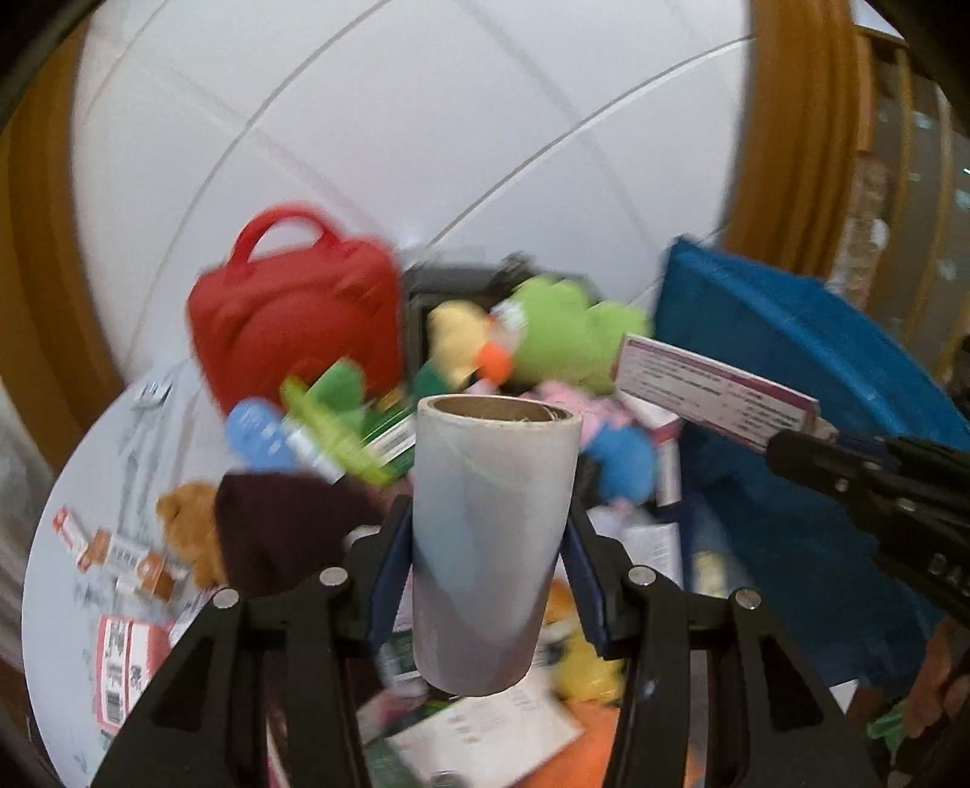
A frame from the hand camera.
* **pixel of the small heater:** No small heater in view
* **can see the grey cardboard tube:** True
